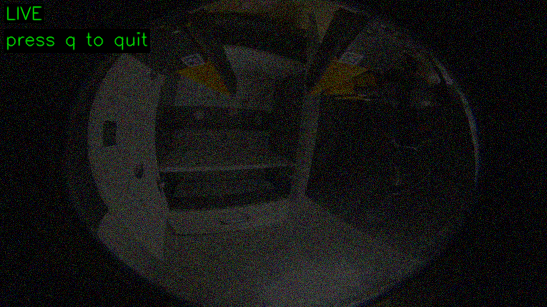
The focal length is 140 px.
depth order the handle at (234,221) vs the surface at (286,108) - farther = The surface at (286,108).
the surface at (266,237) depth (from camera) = 0.730 metres.
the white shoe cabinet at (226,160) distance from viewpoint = 0.429 metres.
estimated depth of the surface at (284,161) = 0.499 metres.
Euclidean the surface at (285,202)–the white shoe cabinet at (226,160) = 0.277 metres.
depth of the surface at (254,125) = 0.666 metres.
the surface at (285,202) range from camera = 0.477 metres.
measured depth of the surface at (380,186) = 0.540 metres.
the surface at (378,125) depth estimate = 0.561 metres.
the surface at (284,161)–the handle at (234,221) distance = 0.313 metres.
